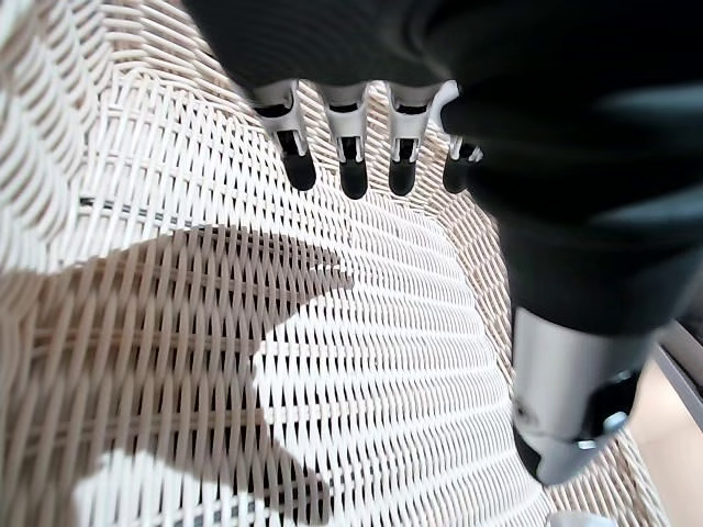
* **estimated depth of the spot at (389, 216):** 286 mm
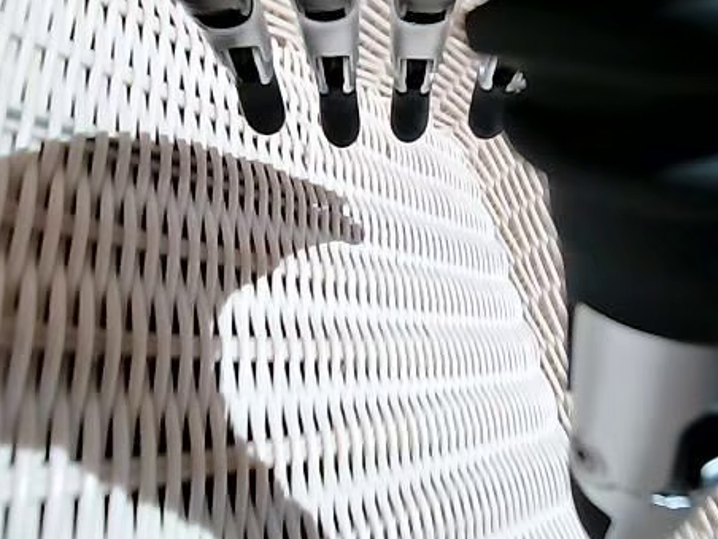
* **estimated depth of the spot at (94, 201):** 132 mm
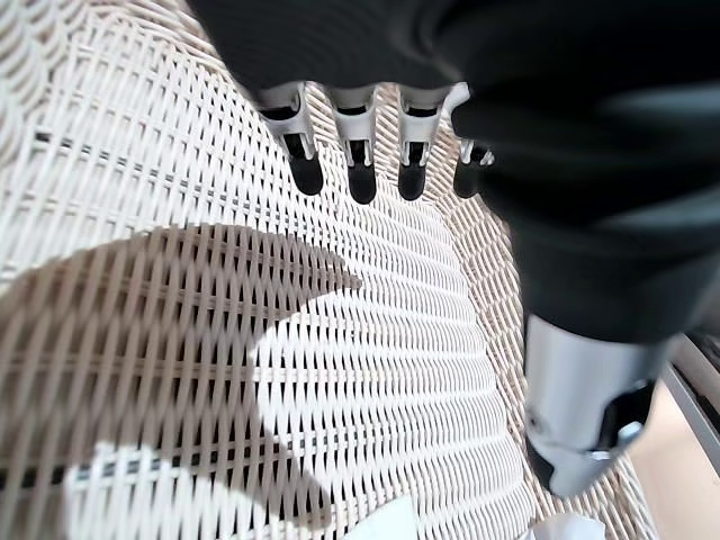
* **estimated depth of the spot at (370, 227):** 254 mm
